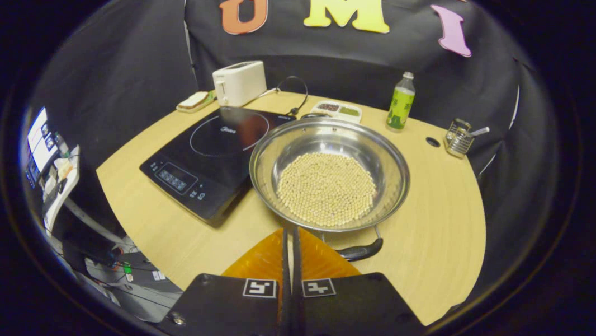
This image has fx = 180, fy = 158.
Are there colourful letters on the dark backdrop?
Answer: Yes, there are.
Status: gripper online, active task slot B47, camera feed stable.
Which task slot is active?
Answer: Slot B47.
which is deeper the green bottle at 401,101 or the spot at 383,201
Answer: the green bottle at 401,101
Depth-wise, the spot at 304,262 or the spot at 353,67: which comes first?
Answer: the spot at 304,262
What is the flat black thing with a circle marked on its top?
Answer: It is an induction cooktop.
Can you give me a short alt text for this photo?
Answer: A gripper's view of a wooden table with a metal pan of small pale round pieces beside a black cooktop.
